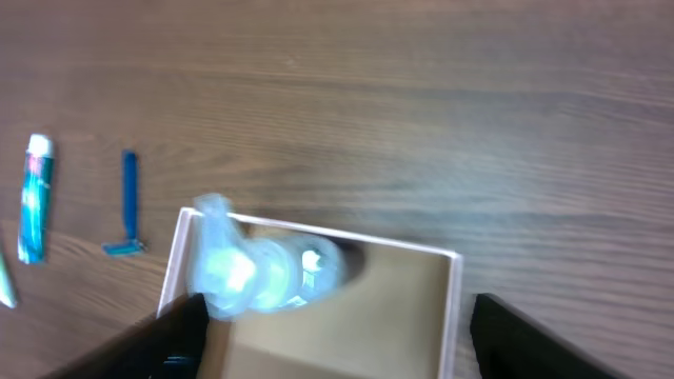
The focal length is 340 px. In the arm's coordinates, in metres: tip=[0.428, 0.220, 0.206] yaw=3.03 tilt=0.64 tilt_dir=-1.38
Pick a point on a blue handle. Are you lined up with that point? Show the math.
Blue handle: pixel (130, 164)
Spot straight below the gripper: (388, 271)
Offset right in the image: about -0.282 m
Offset up in the image: about 0.110 m
Image right, in the arm's axes = (cos(yaw), sin(yaw)) = (cos(3.03), sin(3.03)) = (-0.994, 0.111)
Image up, in the arm's axes = (-sin(yaw), cos(yaw)) = (-0.111, -0.994)
Move = offset right * image right + offset up * image up = -0.282 * (-0.994, 0.111) + 0.110 * (-0.111, -0.994) = (0.268, -0.141) m
New position = tip + move = (0.428, 0.220) + (0.268, -0.141) = (0.696, 0.079) m
Length of the move = sqrt(0.268^2 + (-0.141)^2) = 0.303 m
Lined up (within 0.02 m)? 0.303 >= 0.02, so no
